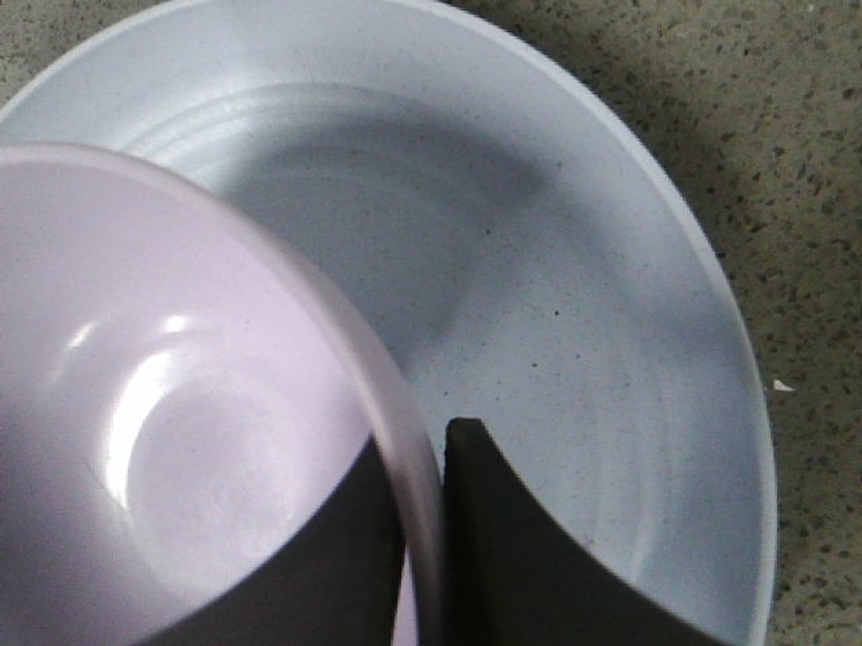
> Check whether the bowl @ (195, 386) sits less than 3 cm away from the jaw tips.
No
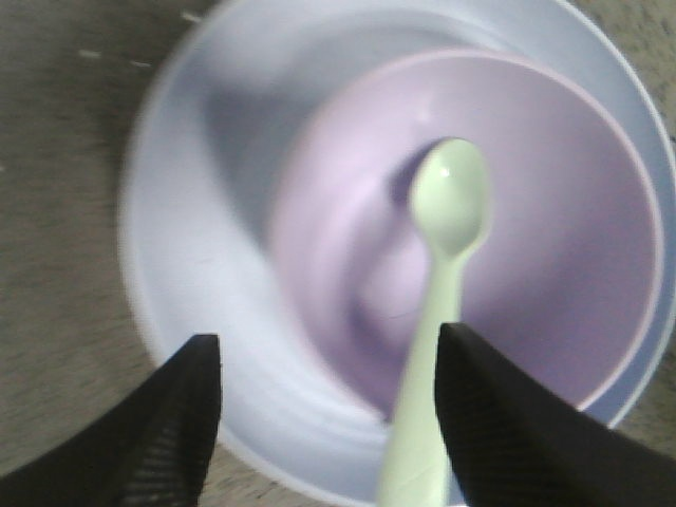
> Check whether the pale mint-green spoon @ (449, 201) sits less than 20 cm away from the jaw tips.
Yes
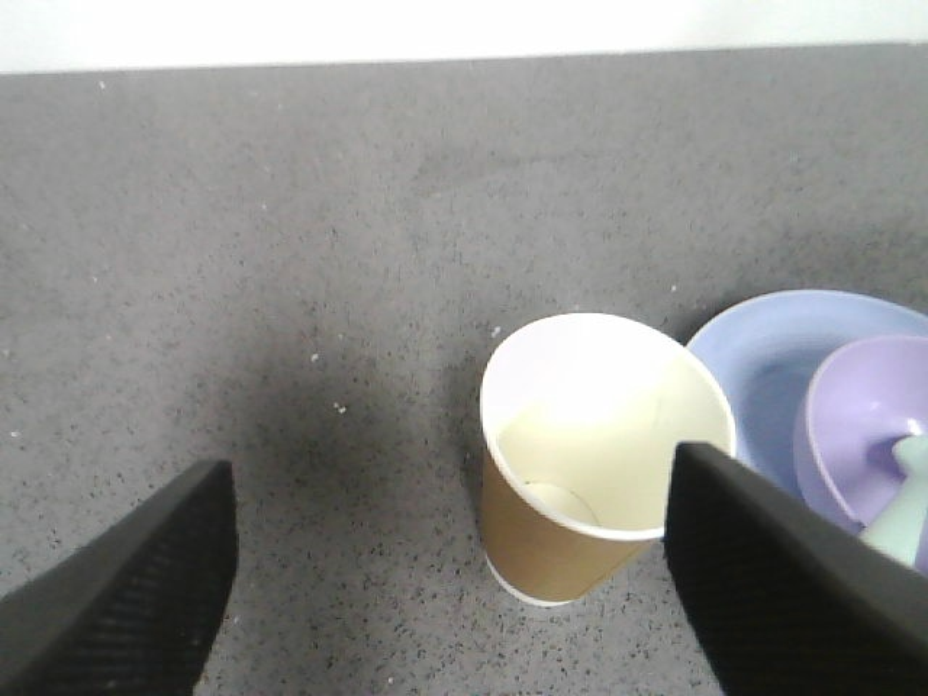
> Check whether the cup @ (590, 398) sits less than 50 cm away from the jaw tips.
Yes
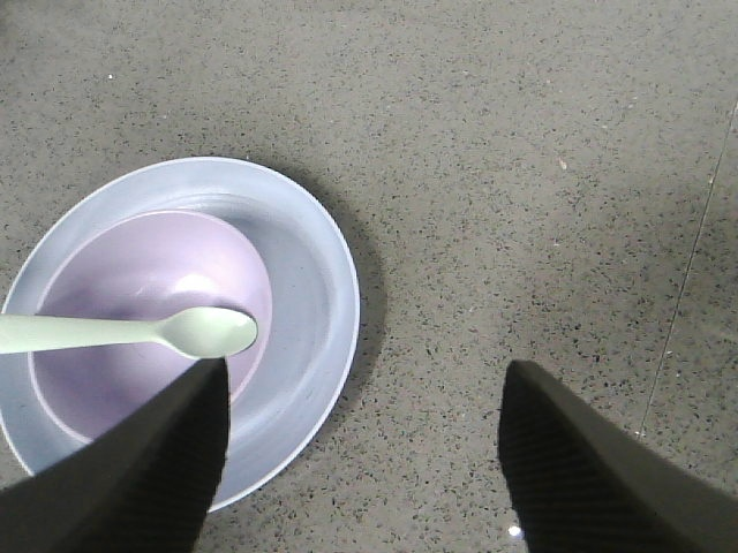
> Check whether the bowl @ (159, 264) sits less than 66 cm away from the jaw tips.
Yes
